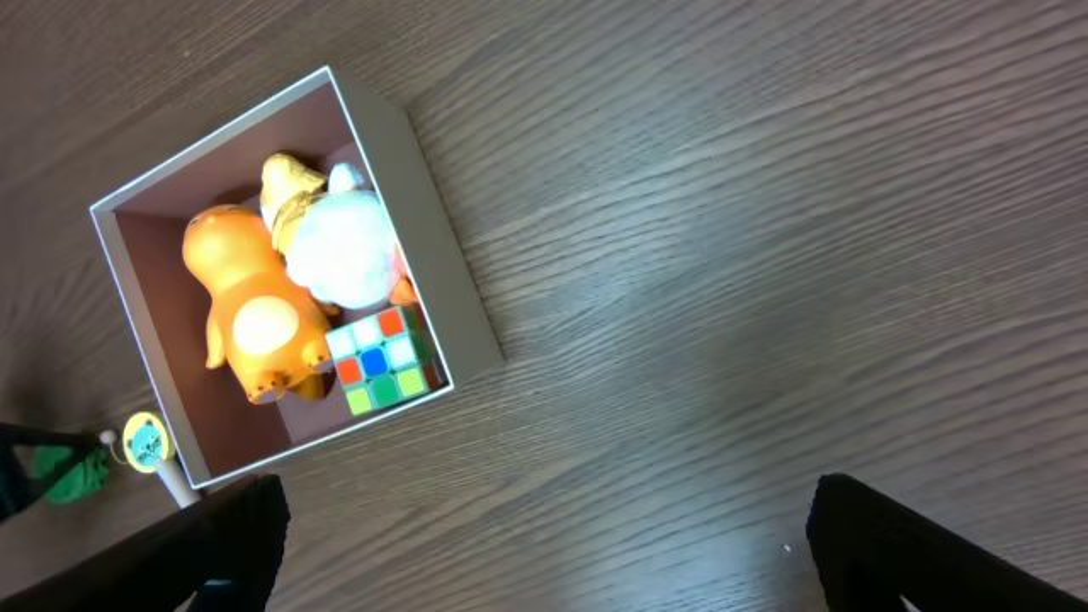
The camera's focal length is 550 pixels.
Width of the box at <327, 121> please. Answer in a sentence. The true width of the box at <327, 121> is 0.212m.
If I drew a straight line from the yellow toy at <266, 317> to the box at <327, 121>, how long would it be? Answer in a sentence. A string stretched from the yellow toy at <266, 317> to the box at <327, 121> would measure 0.134m.
What depth does the camera see the box at <327, 121> at? Answer in a sentence. The depth of the box at <327, 121> is 0.361m.
